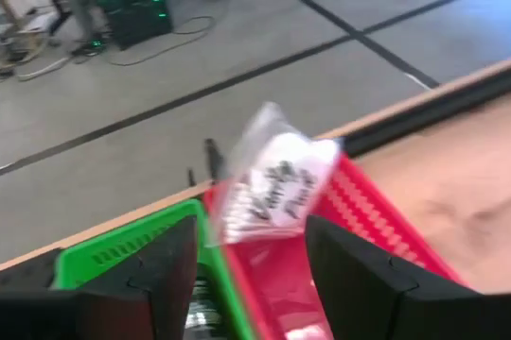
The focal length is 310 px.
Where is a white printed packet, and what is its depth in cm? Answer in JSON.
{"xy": [280, 163], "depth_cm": 19.6}
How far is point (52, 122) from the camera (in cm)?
207.3
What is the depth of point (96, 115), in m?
2.017
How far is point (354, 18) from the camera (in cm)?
211.2
